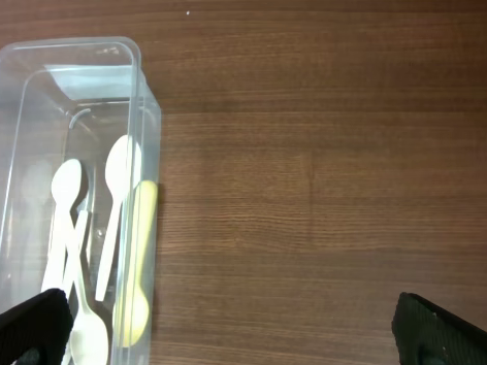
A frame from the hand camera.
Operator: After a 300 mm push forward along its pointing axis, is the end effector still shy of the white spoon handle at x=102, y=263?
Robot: nope
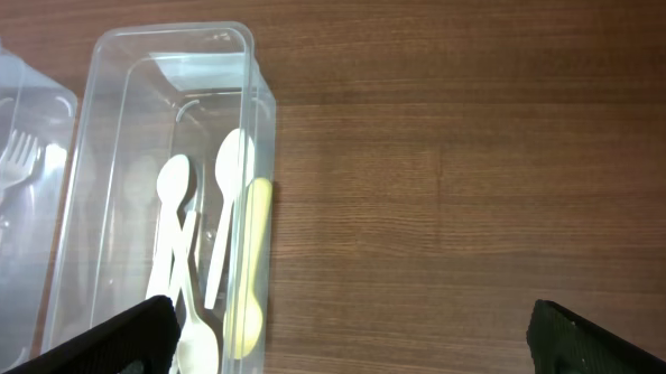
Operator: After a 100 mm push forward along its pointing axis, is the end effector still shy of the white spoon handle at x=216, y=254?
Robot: yep
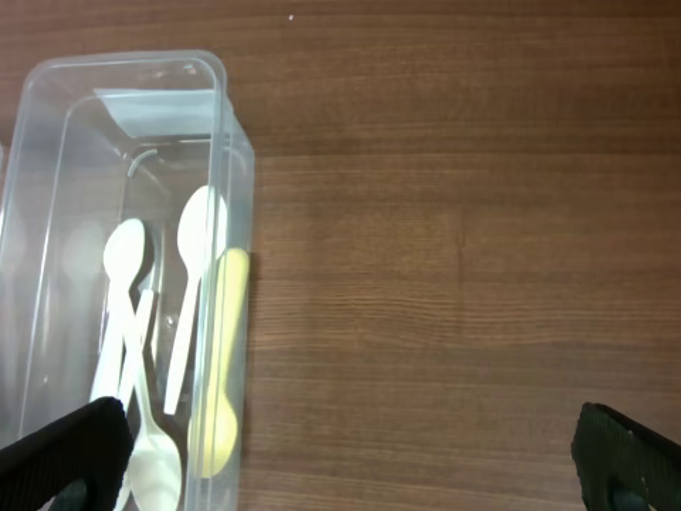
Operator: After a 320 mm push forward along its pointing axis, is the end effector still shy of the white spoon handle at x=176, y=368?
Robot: nope
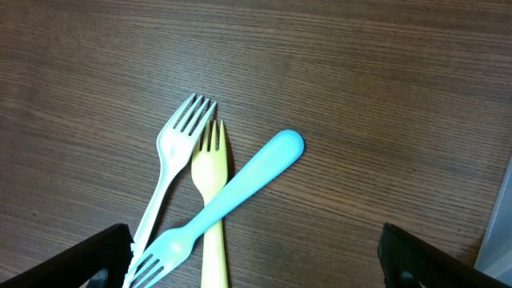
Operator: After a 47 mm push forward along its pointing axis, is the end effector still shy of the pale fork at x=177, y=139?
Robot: yep
